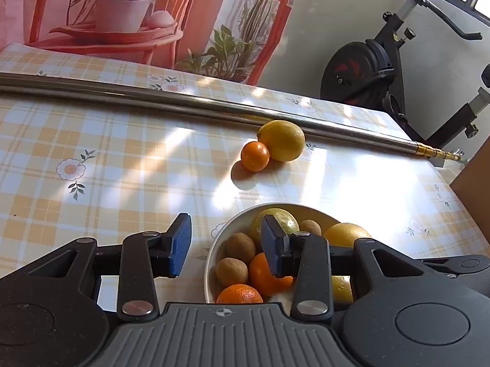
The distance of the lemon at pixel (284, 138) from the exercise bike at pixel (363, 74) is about 114.0 cm.
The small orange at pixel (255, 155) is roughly 3.5 cm across.
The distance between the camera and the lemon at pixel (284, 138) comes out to 37.7 cm.
